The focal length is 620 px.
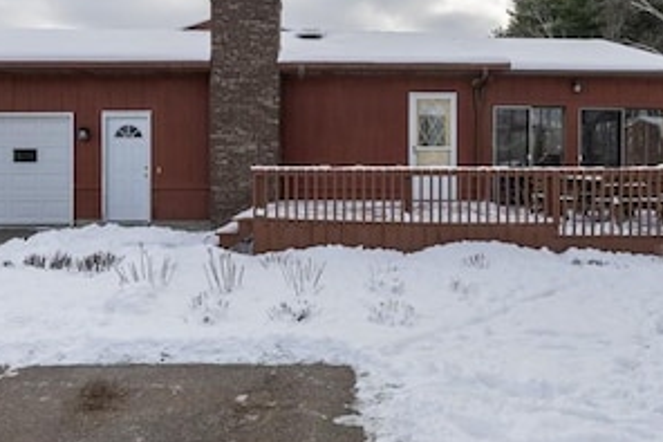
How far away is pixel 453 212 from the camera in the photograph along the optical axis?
8209mm

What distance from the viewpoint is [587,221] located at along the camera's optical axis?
26.4ft

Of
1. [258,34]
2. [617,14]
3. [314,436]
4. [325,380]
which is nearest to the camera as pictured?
[314,436]

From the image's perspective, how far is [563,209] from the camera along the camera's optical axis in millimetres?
8120

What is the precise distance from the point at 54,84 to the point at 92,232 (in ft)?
10.8

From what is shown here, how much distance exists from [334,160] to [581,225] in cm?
503

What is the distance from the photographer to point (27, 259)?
8.13 m

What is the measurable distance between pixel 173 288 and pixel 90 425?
2991 millimetres

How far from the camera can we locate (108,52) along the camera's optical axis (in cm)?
1160

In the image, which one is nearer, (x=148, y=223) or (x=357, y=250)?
(x=357, y=250)

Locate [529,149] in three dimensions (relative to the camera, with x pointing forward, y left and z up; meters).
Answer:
(11.70, -3.92, 1.43)

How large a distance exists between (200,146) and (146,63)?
1.75m

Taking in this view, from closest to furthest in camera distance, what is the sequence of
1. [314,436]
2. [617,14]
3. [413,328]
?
[314,436]
[413,328]
[617,14]

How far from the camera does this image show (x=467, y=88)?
11477 mm

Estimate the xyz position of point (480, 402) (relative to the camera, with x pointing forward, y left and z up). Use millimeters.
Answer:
(3854, -933, -1094)

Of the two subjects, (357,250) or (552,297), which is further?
(357,250)

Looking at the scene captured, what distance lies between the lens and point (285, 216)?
8.37 m

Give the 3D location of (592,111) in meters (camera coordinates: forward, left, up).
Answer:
(11.74, -5.24, 2.21)

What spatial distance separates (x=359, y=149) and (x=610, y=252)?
16.9ft

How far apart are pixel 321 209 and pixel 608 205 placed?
12.7 feet

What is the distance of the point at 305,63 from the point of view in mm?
10871

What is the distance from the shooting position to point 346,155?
457 inches

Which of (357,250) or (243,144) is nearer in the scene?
(357,250)
